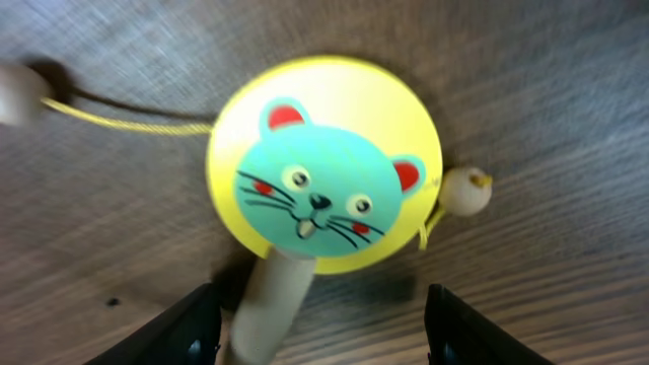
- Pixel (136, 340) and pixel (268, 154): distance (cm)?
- 4.3 cm
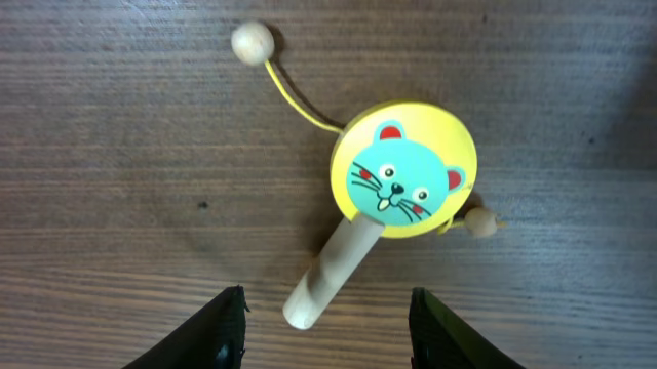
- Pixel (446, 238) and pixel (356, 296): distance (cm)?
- 5.0 cm
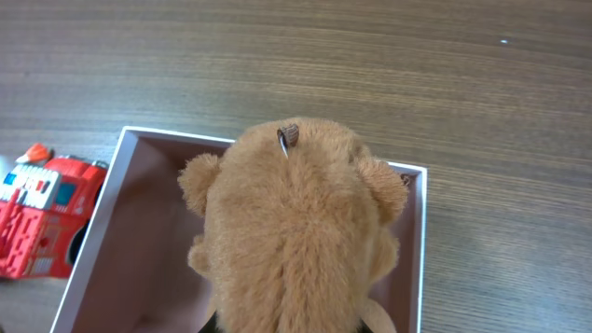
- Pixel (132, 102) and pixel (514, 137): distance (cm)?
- 36.8 cm
